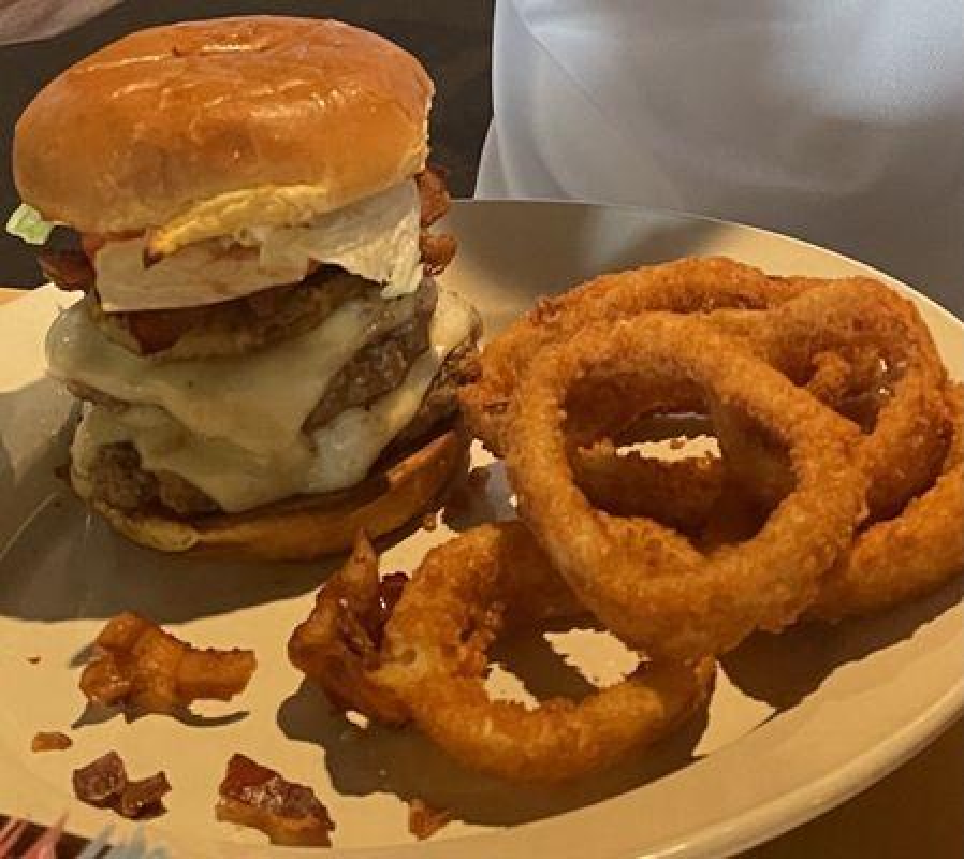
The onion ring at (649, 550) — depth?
61.4 cm

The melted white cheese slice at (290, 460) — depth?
70.1 cm

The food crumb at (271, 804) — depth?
61.1 cm

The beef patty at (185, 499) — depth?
70.6 cm

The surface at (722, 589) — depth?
58.7 cm

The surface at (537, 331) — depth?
71.6 cm

